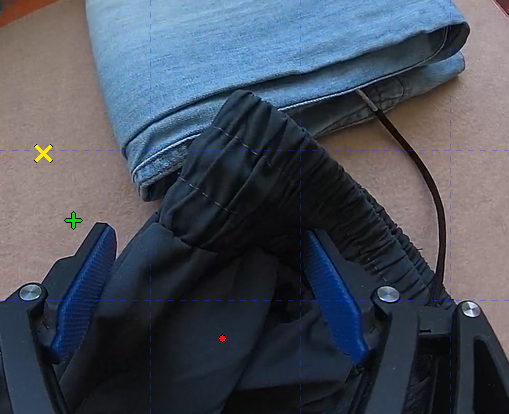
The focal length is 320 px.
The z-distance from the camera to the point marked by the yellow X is 16.3 cm.
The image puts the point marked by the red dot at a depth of 10.9 cm.
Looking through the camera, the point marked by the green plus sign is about 15.5 cm away.
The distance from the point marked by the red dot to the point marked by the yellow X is 15.3 cm.
